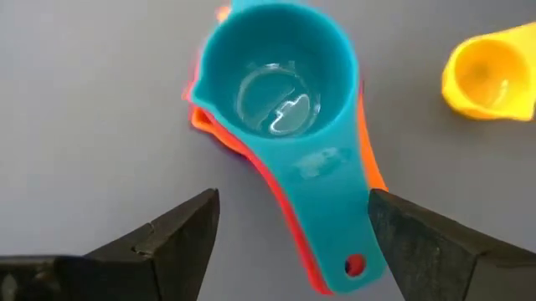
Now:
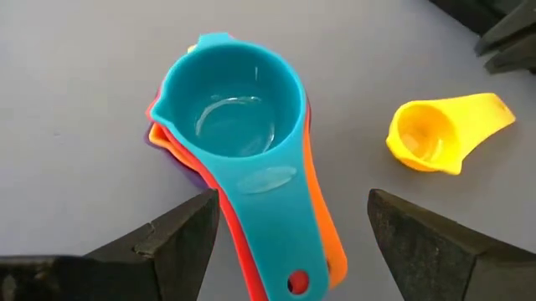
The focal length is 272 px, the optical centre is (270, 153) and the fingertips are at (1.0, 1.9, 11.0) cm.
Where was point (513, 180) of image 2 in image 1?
out of view
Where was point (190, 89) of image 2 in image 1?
[226, 61]
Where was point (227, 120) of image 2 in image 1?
[269, 93]
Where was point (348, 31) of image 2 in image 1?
out of view
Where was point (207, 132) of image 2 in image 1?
[249, 108]
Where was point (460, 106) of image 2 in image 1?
[531, 37]
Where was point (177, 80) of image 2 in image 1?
[213, 54]
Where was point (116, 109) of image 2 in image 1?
[148, 84]
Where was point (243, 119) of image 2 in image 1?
[286, 90]
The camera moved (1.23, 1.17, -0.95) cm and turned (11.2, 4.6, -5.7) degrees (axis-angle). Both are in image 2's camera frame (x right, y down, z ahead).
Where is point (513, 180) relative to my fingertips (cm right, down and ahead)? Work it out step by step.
Match in image 1: out of view, so can't triangulate
Estimated depth ≈ 18.0 cm
Right of the camera ≈ 16.4 cm
Down from the camera ≈ 1.8 cm
From the fingertips = (right, down, depth) - fingertips = (16.4, 1.8, 18.0) - (1.0, 1.9, 11.0) = (15.4, -0.1, 7.0) cm
Between the fingers? no
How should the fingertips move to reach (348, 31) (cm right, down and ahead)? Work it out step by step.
Match in image 1: out of view, so can't triangulate
Estimated depth ≈ 21.8 cm
Right of the camera = (x - centre x) × depth / focal length = (348 - 270) × 21.8 / 272 = 6.3 cm
Down from the camera = (y - centre y) × depth / focal length = (31 - 153) × 21.8 / 272 = -9.8 cm
From the fingertips = (right, down, depth) - fingertips = (6.3, -9.8, 21.8) - (1.0, 1.9, 11.0) = (5.3, -11.7, 10.8) cm
Between the fingers? no
